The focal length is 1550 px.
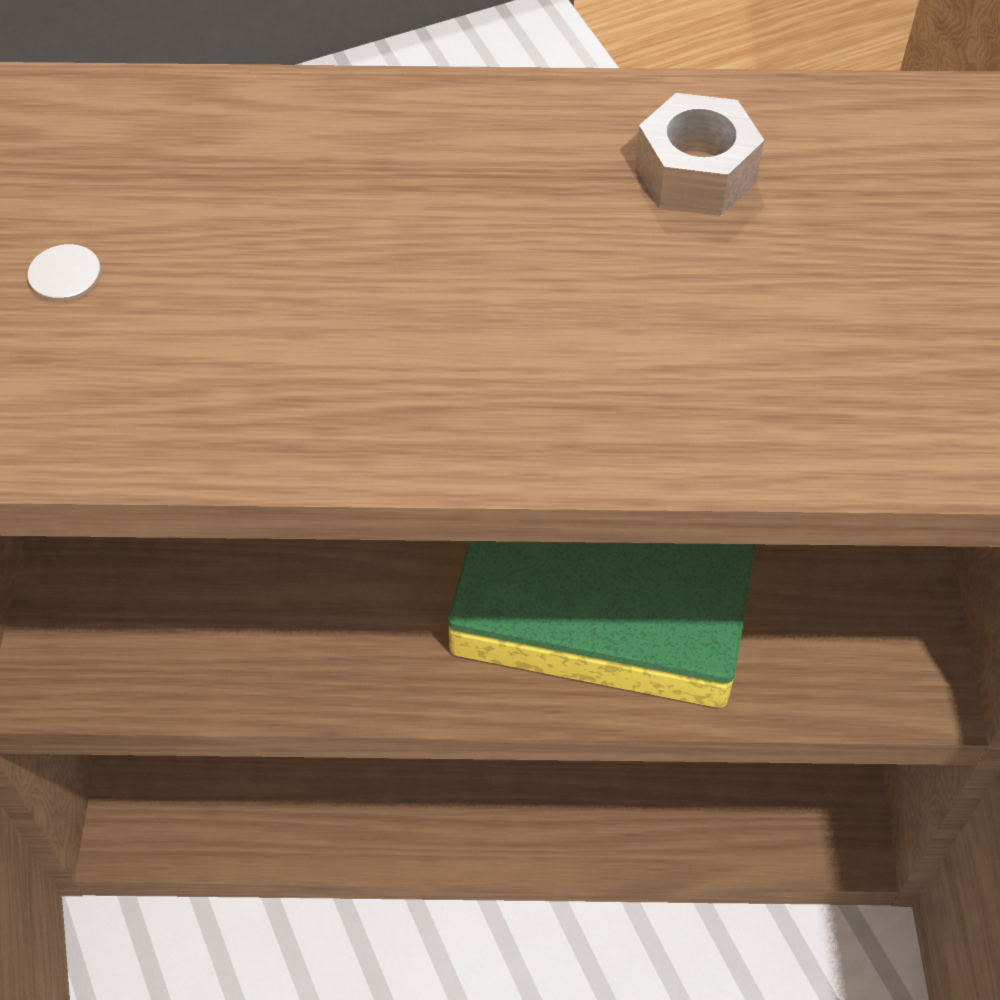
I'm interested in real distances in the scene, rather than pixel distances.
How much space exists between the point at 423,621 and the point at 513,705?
45mm

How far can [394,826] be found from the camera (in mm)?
646

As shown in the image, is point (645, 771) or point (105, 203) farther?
point (645, 771)

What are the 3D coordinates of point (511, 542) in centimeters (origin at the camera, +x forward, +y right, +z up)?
(53.2, 0.4, -1.5)

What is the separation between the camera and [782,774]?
659 mm

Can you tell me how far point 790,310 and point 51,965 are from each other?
0.38m

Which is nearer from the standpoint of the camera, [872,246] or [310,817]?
[872,246]

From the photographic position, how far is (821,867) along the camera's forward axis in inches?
25.05

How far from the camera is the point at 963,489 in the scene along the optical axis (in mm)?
407

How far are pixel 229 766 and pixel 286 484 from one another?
0.936ft

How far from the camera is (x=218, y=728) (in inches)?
20.45

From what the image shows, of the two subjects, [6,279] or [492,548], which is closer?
[6,279]

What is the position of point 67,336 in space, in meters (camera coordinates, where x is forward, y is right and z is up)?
(0.436, -0.122, 0.046)

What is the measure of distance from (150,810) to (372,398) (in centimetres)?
29.7

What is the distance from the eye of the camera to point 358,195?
468mm

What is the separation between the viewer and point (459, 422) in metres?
0.42

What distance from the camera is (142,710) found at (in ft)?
1.72
